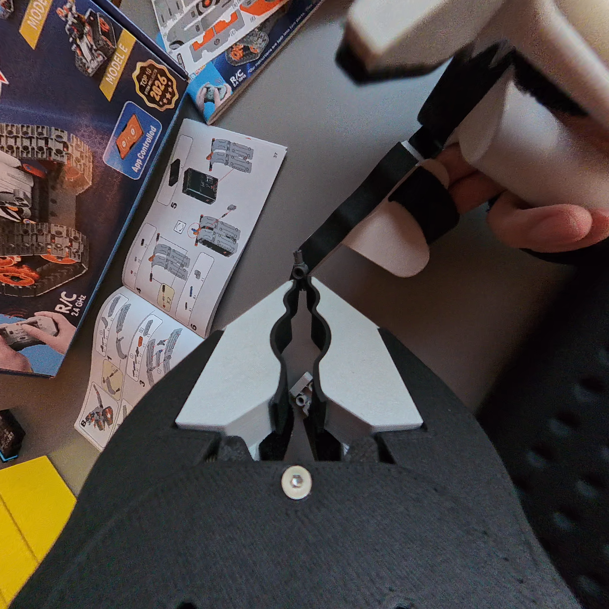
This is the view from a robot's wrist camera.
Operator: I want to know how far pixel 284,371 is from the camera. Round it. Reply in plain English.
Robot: The distance between the lens and pixel 284,371 is 8 centimeters.
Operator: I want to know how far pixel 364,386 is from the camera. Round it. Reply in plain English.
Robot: The distance between the lens and pixel 364,386 is 7 centimeters.
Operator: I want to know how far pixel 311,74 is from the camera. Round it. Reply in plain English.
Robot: The distance between the lens and pixel 311,74 is 21 centimeters.
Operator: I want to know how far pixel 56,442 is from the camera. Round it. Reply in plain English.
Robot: The distance between the lens and pixel 56,442 is 31 centimeters.
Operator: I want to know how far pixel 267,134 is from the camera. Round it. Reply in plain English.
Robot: The distance between the lens and pixel 267,134 is 23 centimeters.
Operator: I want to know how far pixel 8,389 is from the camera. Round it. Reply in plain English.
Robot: The distance between the lens and pixel 8,389 is 35 centimeters.
